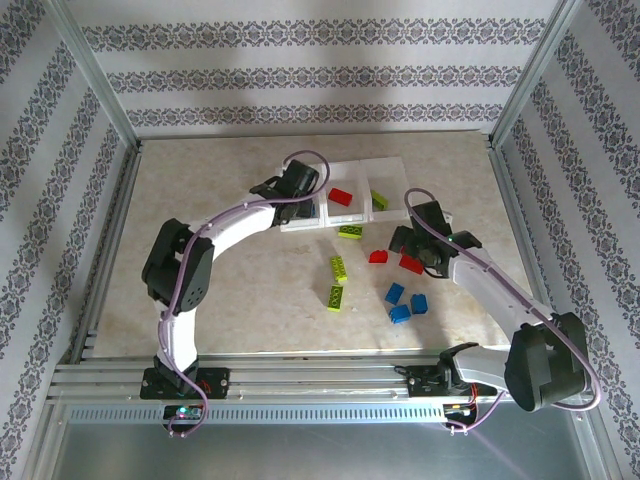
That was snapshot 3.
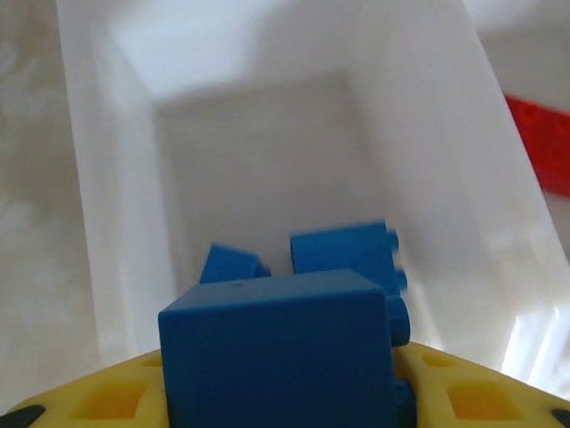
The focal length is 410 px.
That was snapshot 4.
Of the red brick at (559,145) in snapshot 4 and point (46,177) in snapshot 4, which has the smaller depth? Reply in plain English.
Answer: That would be the red brick at (559,145) in snapshot 4.
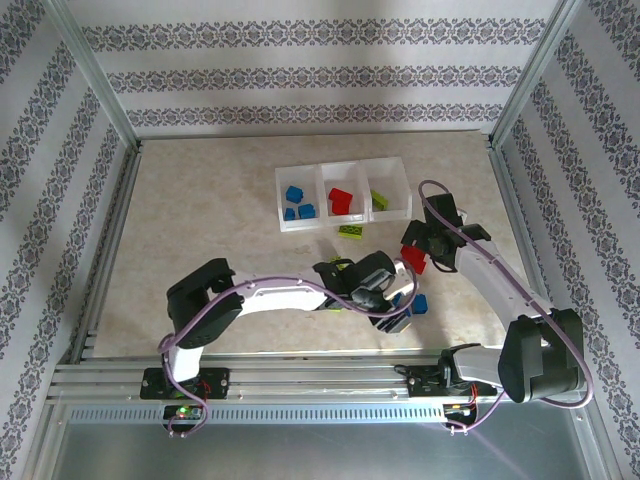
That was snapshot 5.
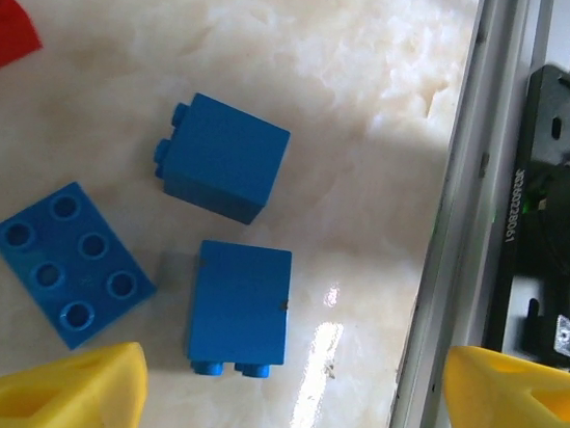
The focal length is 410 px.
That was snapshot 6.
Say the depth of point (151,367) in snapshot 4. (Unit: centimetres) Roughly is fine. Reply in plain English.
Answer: The depth is 8 cm.
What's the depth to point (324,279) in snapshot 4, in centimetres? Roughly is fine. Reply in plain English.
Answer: Depth: 9 cm.
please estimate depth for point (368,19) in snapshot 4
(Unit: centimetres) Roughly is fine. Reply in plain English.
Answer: Somewhere near 16 cm.
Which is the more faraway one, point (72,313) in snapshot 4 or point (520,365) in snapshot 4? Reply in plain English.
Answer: My answer is point (72,313) in snapshot 4.
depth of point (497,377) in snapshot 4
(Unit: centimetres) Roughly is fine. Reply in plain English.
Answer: Roughly 7 cm from the viewpoint.
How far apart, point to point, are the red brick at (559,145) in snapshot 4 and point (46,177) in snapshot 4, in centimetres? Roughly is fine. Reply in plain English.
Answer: They're about 24 cm apart.
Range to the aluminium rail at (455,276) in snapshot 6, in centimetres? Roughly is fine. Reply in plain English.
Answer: The camera is 20 cm from the aluminium rail at (455,276) in snapshot 6.
